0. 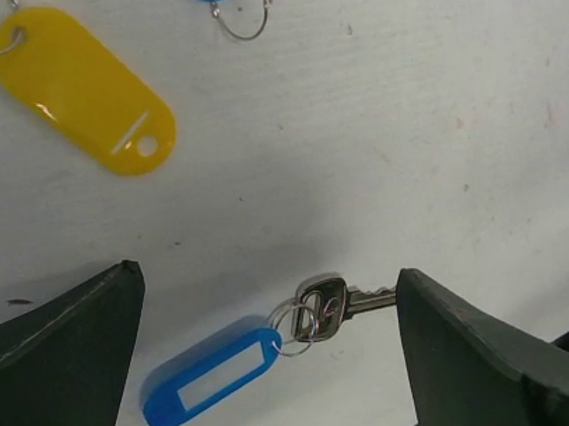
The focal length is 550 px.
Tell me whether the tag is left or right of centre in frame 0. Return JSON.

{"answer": "left"}

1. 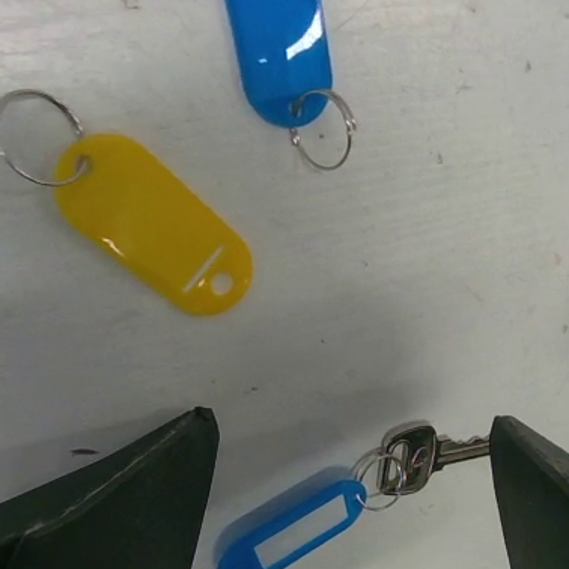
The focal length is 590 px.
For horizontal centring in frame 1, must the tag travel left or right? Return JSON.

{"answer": "right"}

